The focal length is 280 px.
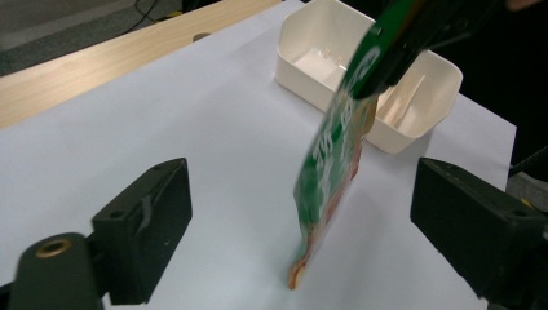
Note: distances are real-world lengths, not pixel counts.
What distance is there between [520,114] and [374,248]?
23.89 inches

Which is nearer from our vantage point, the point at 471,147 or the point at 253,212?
the point at 253,212

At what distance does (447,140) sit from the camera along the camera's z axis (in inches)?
17.20

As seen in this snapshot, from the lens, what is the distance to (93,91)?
13.19 inches

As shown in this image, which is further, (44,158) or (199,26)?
(199,26)

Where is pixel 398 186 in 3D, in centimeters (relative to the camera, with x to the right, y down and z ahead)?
(16.2, 4.1, 35.9)

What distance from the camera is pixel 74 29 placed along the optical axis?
4.259 ft

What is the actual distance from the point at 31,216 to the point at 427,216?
303 mm

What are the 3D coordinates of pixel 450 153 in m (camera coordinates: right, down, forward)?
(0.269, -0.002, 0.421)

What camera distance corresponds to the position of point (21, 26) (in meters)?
1.225

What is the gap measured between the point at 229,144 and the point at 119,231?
0.276 meters

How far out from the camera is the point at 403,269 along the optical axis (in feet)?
0.964

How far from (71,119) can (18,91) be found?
0.306 feet

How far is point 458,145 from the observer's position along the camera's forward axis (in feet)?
1.431

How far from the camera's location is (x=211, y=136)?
0.336 m

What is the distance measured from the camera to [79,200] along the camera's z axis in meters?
0.259

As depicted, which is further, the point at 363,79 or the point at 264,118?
the point at 264,118
